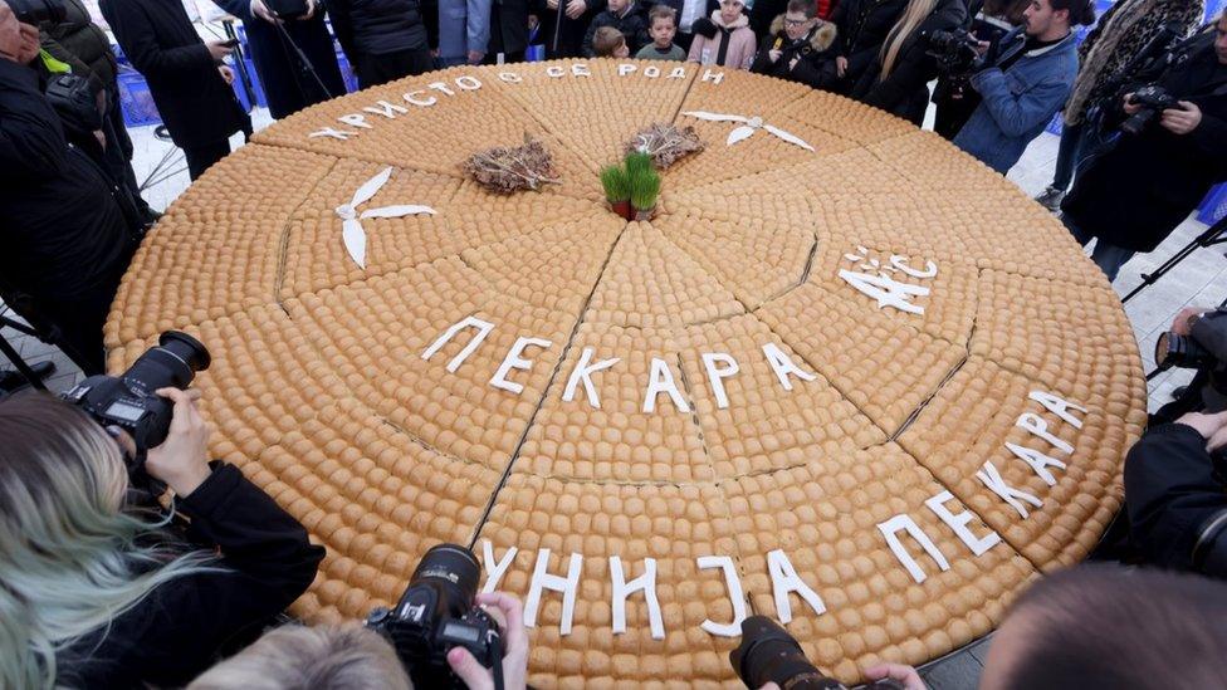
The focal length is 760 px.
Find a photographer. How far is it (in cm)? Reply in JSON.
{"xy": [361, 657], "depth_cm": 101.5}
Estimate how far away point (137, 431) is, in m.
1.385
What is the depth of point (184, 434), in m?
1.446
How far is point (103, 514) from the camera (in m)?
1.262
